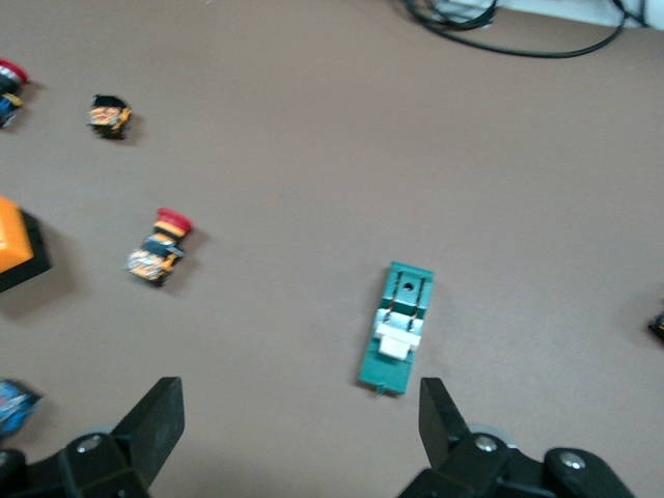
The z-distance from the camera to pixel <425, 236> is 43.0 centimetres.
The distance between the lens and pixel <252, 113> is 49.4 centimetres.
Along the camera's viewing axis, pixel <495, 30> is 52.1 centimetres out.
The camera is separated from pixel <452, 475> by 9.1 centimetres.
